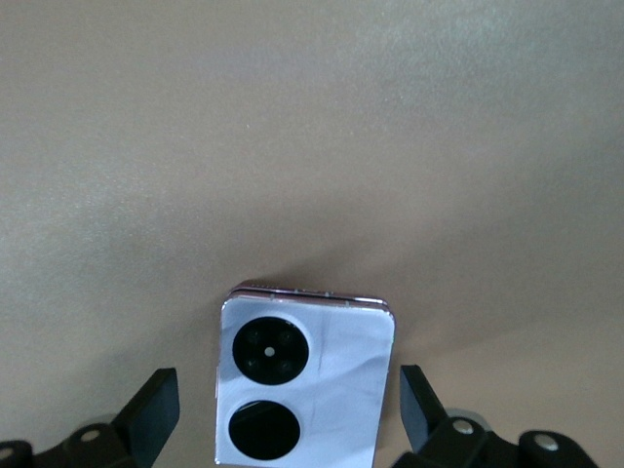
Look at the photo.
> how far from the phone near 304,360 are the gripper tips right now
Measure in mm.
14 millimeters
